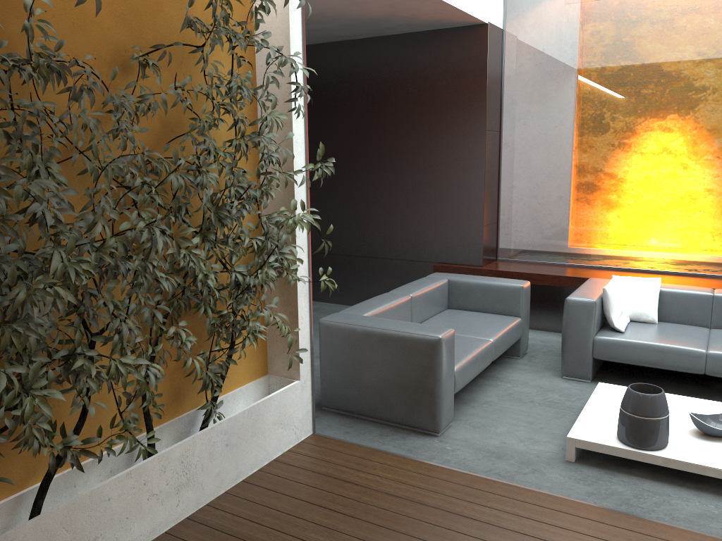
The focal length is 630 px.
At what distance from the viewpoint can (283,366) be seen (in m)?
3.87

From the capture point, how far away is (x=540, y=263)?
6638mm

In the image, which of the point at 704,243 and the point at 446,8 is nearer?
the point at 446,8

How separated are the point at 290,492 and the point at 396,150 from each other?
14.2ft

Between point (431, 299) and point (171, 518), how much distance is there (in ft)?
9.57

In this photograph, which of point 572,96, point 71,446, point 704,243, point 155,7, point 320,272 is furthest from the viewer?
point 572,96

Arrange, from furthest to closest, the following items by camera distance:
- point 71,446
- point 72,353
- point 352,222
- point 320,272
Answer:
point 352,222
point 320,272
point 71,446
point 72,353

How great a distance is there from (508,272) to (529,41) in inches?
93.1

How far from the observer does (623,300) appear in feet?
16.7

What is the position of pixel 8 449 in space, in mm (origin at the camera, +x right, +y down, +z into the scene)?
(-1423, 724, 2521)

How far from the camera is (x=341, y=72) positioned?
695 centimetres

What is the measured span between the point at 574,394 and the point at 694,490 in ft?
4.49

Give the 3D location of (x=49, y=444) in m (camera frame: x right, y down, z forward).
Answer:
(-1.13, 0.63, 2.27)

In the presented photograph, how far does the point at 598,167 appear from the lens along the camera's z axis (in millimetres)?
6199

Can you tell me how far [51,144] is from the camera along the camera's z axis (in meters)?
2.57

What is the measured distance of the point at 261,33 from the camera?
3555mm

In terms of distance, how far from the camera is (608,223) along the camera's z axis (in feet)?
20.5

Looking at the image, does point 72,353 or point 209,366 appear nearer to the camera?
point 72,353

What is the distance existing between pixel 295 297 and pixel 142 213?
1176 millimetres

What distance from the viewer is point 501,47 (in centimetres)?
644

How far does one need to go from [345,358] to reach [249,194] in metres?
1.39

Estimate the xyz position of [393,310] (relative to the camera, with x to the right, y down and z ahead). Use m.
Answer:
(0.25, 0.30, 4.71)

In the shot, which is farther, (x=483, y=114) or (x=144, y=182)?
(x=483, y=114)
